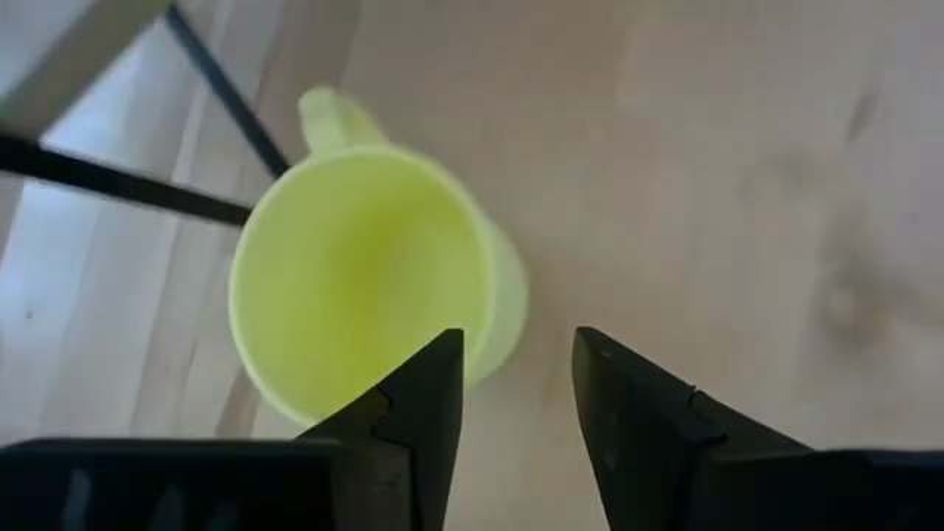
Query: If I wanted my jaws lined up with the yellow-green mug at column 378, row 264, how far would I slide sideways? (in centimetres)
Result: Left: 5.0 cm
